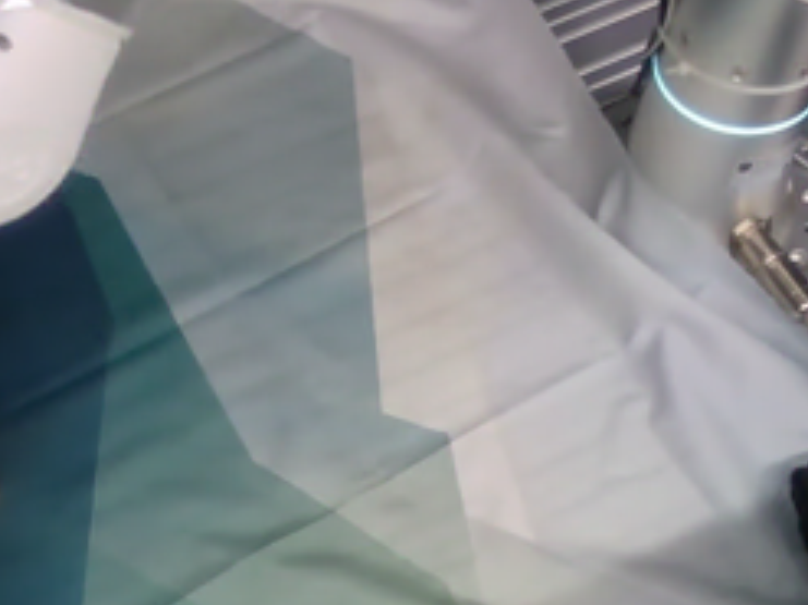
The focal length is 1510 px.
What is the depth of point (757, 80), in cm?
103.5
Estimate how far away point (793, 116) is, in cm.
108.5
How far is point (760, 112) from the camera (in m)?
1.065
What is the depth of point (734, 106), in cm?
106.0
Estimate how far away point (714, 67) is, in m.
1.037
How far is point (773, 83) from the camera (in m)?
1.039
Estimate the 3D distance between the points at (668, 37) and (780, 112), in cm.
9.6
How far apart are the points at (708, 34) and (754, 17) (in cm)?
3.9
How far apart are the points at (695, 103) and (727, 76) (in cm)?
3.8
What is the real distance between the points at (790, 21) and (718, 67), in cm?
6.2
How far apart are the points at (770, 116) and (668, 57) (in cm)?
8.3
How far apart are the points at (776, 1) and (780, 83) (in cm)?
7.9
